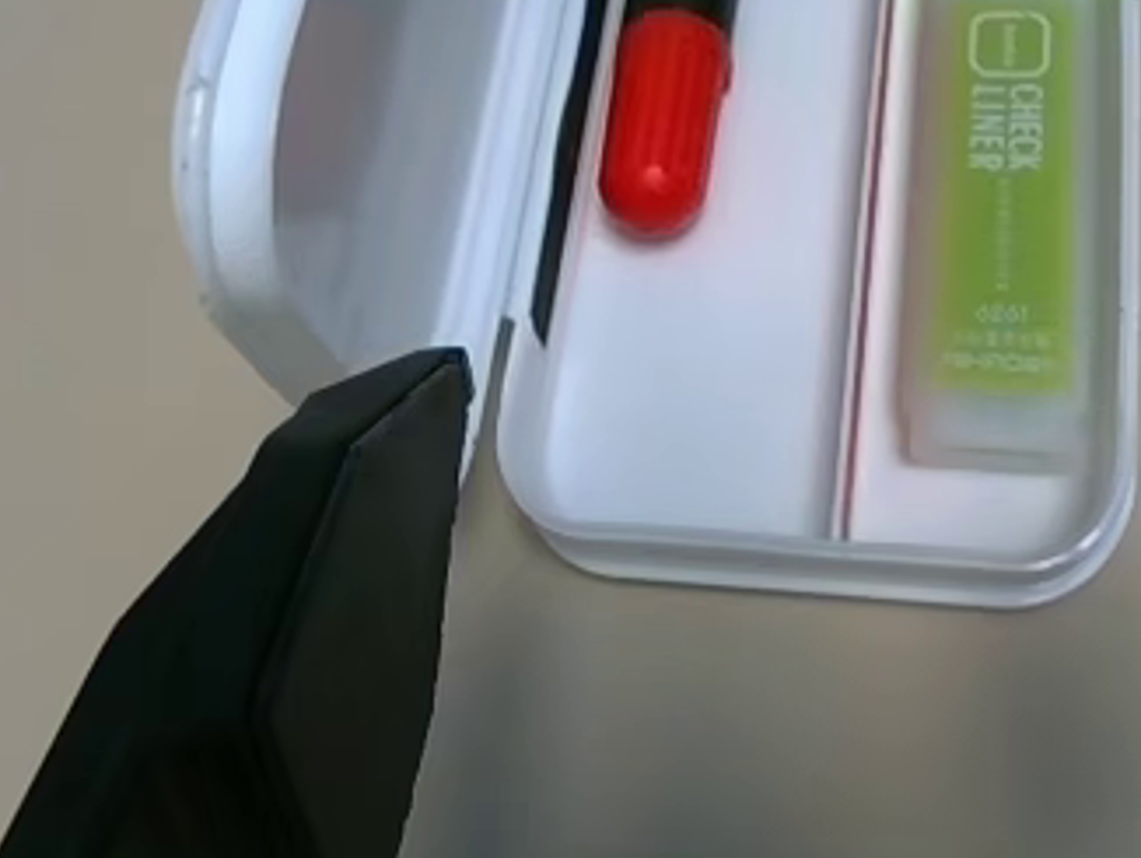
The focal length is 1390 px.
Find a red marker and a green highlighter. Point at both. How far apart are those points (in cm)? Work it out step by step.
Red marker: pixel (673, 54), depth ≈ 21.0 cm
Green highlighter: pixel (1002, 299), depth ≈ 19.5 cm
Difference in the image plane ≈ 6.0 cm
Depth difference = 21.0 - 19.5 = 1.5 cm
Distance = √(difference in the image plane² + depth difference²) = √(6.0² + 1.5²) = 6.2 cm
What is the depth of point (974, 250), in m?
0.198
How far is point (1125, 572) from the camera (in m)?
0.186
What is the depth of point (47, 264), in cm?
22.5
